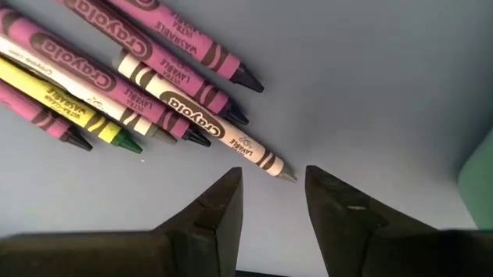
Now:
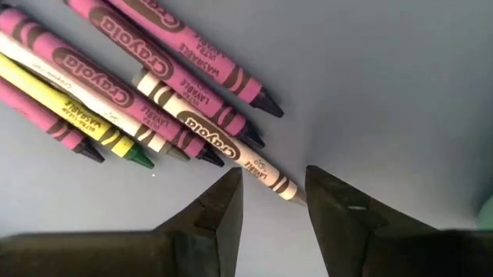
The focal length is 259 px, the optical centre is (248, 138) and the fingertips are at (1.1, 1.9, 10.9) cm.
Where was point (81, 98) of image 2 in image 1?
[63, 85]
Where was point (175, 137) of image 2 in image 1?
[160, 118]
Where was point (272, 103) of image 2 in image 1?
[252, 79]
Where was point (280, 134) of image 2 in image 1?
[263, 111]
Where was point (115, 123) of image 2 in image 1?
[99, 108]
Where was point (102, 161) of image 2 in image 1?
[90, 149]
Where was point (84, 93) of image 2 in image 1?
[65, 79]
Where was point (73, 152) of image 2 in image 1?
[60, 141]
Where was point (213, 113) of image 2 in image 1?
[195, 92]
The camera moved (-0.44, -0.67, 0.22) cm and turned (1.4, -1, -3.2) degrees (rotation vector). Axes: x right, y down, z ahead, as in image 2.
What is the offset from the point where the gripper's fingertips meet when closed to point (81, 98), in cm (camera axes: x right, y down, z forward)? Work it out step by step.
Match in image 1: (63, 85)
Lens distortion: small
Corrected for the turn = (63, 85) rotated by (-1.4, 1, 3.2) degrees = (74, 82)
Disparity in y = 82 - 98 = -16 px
Pixels from centre = 82 - 138 = -56 px
Depth = (focal length * move down - pixels from centre * move ahead) / disparity = (259 * (-0.67) - (-56) * 0.22) / (-16) = (-173.53 - (-12.32)) / (-16) = -161.21 / (-16) = 10.1 cm
Right of the camera = (x - centre x) * depth / focal length = (81 - 248) * 10.1 / 259 = -6.5 cm
Down from the camera = (y - centre y) * depth / focal length = (98 - 138) * 10.1 / 259 = -1.6 cm
Offset = (right, down, depth) - fingertips = (-6.5, -1.6, 10.1) - (1.1, 1.9, 10.9) = (-7.6, -3.5, -0.8) cm
Between the fingers? no
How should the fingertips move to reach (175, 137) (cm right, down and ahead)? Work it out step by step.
Match in image 1: (160, 118)
Lens distortion: small
Corrected for the turn = (160, 118) rotated by (-1.4, 1, 3.2) degrees = (166, 120)
Disparity in y = 120 - 137 = -17 px
Pixels from centre = 120 - 138 = -18 px
Depth = (focal length * move down - pixels from centre * move ahead) / disparity = (259 * (-0.67) - (-18) * 0.22) / (-17) = (-173.53 - (-3.96)) / (-17) = -169.57 / (-17) = 10.0 cm
Right of the camera = (x - centre x) * depth / focal length = (175 - 248) * 10.0 / 259 = -2.8 cm
Down from the camera = (y - centre y) * depth / focal length = (137 - 138) * 10.0 / 259 = 0.0 cm
Offset = (right, down, depth) - fingertips = (-2.8, 0.0, 10.0) - (1.1, 1.9, 10.9) = (-3.9, -1.9, -0.9) cm
Between the fingers? no
